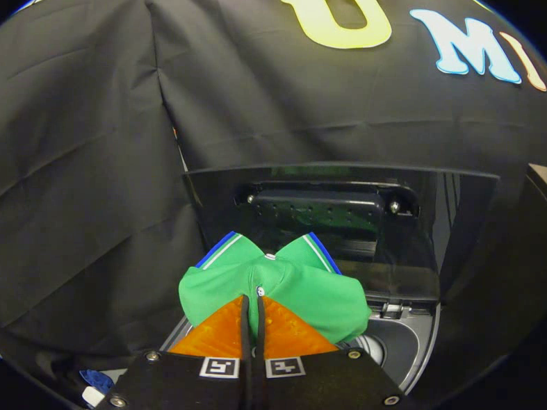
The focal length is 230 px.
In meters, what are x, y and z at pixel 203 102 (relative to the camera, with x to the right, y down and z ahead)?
(-0.211, -0.366, 0.617)

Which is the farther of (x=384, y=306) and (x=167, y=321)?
(x=167, y=321)

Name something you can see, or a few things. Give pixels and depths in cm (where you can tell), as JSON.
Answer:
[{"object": "washing machine", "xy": [411, 353]}, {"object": "green garment", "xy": [286, 284]}, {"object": "black cloth wall", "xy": [70, 172], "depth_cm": 43.6}]

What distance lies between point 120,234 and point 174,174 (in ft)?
0.922

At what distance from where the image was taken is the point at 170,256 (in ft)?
2.275

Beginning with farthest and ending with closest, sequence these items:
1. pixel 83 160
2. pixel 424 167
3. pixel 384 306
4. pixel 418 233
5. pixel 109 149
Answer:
pixel 109 149 → pixel 83 160 → pixel 384 306 → pixel 418 233 → pixel 424 167

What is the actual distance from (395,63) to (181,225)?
895 mm

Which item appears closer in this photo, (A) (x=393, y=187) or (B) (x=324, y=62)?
(A) (x=393, y=187)

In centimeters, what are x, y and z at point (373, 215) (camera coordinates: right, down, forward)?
(9.5, 1.1, 20.2)

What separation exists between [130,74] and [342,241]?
0.782 m

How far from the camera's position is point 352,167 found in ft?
0.648

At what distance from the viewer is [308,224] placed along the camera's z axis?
24.3 cm

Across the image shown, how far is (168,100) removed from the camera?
600mm

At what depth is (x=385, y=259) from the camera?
23.6cm

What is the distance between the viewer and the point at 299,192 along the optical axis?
0.228 meters

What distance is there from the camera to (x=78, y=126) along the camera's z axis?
425mm

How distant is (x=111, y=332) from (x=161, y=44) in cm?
116.9

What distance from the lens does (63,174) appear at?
1.374 ft
